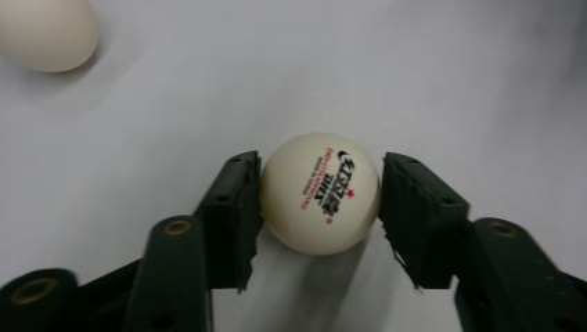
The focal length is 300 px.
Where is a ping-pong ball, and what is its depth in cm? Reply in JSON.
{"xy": [320, 191], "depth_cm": 7.8}
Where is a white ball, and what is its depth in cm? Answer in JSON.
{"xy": [47, 26], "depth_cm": 11.1}
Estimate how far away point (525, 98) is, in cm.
14.4
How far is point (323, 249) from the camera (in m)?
0.082
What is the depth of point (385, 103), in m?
0.139
